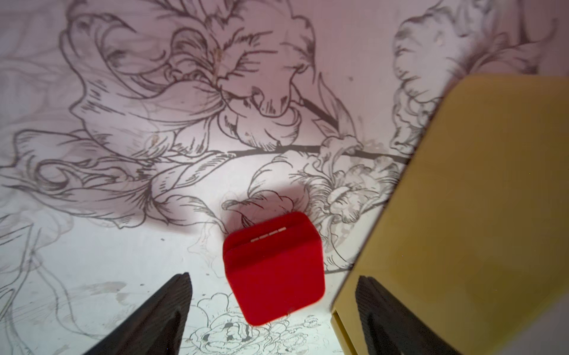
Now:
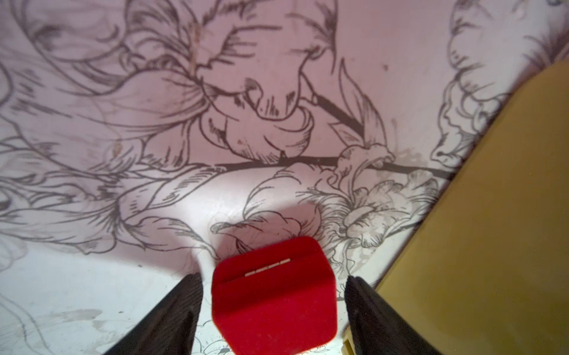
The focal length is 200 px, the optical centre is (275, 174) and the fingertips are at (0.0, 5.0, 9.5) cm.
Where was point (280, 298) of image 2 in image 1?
[279, 255]
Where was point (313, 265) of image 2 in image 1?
[304, 230]
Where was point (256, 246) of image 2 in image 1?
[257, 221]
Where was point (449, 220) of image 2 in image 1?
[409, 198]
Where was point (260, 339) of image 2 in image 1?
[263, 294]
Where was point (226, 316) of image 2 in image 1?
[236, 272]
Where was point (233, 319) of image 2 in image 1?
[241, 273]
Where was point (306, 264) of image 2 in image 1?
[298, 229]
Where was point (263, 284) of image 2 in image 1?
[264, 246]
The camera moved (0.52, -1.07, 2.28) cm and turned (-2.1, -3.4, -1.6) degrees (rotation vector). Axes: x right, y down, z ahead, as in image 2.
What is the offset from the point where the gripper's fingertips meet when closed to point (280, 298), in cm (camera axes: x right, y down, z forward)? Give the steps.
In image 1: (279, 255)
Lens distortion: small
Without the rotation = (279, 255) rotated by (2.1, 3.4, 1.6) degrees = (289, 247)
Parallax in y = 247 - 298 = -51 px
Pixels from centre = 247 - 174 = 73 px
Depth = (focal length * move down - pixels from centre * move ahead) / parallax = (200 * (-1.07) - 73 * 2.28) / (-51) = (-214 - 166.44) / (-51) = -380.44 / (-51) = 7.5 cm
Right of the camera ~ 0.2 cm
Down from the camera ~ 4.3 cm
From the fingertips = (right, down, depth) - fingertips = (0.2, 4.3, 7.5) - (0.0, 5.0, 9.5) = (0.2, -0.7, -2.0) cm
If I closed now, would that point be between the fingertips? maybe
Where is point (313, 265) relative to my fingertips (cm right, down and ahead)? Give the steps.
In image 1: (304, 230)
Lens distortion: small
Without the rotation = (304, 230) rotated by (2.1, 3.4, 1.6) degrees = (314, 224)
Parallax in y = 224 - 265 = -41 px
Pixels from centre = 224 - 174 = 50 px
Depth = (focal length * move down - pixels from centre * move ahead) / parallax = (200 * (-1.07) - 50 * 2.28) / (-41) = (-214 - 114) / (-41) = -328 / (-41) = 8.0 cm
Right of the camera ~ 1.5 cm
Down from the camera ~ 3.4 cm
From the fingertips = (right, down, depth) - fingertips = (1.5, 3.4, 8.0) - (0.0, 5.0, 9.5) = (1.5, -1.6, -1.5) cm
If I closed now, would that point be between the fingertips? no
